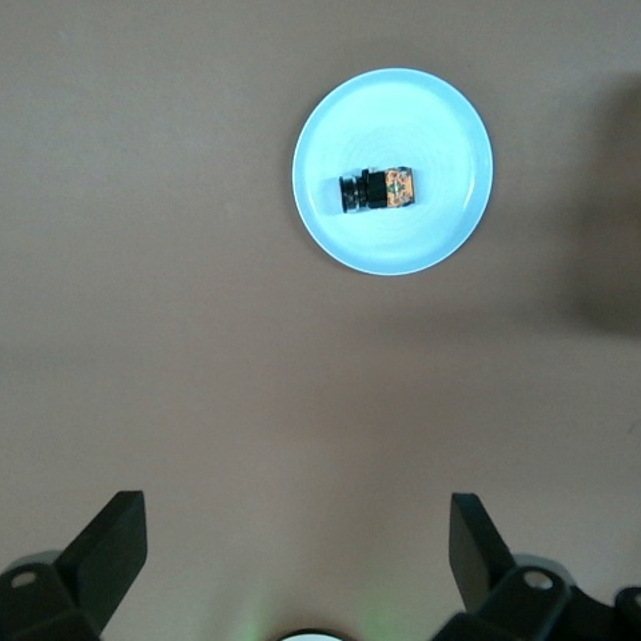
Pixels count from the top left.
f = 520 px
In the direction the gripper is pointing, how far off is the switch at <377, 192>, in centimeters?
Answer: ~32.4 cm
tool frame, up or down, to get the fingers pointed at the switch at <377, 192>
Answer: up
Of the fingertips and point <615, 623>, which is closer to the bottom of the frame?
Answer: point <615, 623>
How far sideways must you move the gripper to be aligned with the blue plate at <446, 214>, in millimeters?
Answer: 123 mm to the right
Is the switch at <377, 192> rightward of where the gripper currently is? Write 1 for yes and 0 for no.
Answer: 1
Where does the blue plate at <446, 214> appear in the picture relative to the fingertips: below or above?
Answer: above
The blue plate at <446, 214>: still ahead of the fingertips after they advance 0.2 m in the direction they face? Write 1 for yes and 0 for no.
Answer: 1
